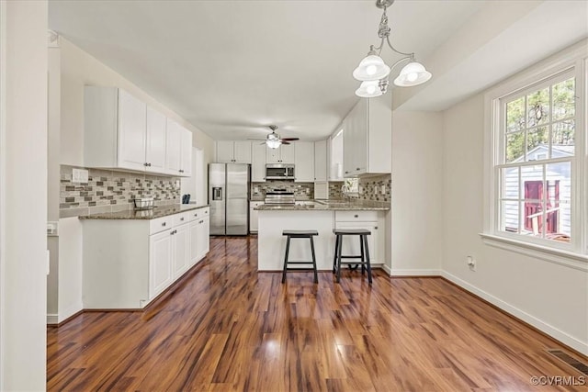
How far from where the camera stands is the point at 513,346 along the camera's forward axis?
1969 mm

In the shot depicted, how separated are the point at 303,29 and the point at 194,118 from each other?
3296mm

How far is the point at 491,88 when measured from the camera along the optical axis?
8.89ft

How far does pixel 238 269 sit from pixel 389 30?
131 inches

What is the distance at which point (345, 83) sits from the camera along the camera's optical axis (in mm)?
3262

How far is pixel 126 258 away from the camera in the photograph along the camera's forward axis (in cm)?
253

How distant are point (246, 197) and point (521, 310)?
535 centimetres

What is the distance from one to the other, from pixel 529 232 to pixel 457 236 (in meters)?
0.90

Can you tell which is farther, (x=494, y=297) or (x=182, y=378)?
(x=494, y=297)

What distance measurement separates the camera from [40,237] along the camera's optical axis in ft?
3.35

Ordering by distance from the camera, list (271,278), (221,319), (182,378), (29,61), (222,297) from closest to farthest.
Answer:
(29,61) < (182,378) < (221,319) < (222,297) < (271,278)

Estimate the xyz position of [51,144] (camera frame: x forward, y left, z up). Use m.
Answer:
(2.25, 2.02, 0.43)

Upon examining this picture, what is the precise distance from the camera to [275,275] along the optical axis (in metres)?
3.61

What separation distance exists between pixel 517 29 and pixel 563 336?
85.5 inches

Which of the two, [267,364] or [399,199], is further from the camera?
[399,199]

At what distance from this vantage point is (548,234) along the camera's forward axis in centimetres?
220

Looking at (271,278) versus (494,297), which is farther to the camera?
(271,278)

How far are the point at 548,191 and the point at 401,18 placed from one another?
5.97 ft

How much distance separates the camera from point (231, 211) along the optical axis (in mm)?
6512

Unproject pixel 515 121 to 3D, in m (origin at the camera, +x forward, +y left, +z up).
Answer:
(2.56, -2.10, 0.70)

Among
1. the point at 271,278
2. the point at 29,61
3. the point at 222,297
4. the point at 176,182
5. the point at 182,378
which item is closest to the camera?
the point at 29,61

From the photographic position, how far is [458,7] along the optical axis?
1.92m

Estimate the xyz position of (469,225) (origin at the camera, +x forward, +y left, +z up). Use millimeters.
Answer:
(3082, -1996, -335)
